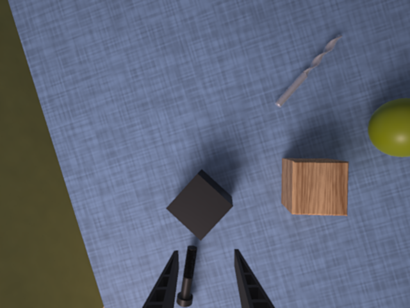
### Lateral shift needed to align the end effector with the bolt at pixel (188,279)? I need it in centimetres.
left: 1.9 centimetres

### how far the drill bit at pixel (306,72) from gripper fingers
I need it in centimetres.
about 22.5 centimetres

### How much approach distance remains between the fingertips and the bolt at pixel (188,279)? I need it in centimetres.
about 12.7 centimetres

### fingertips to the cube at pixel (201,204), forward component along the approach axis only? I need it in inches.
about 4.2 inches

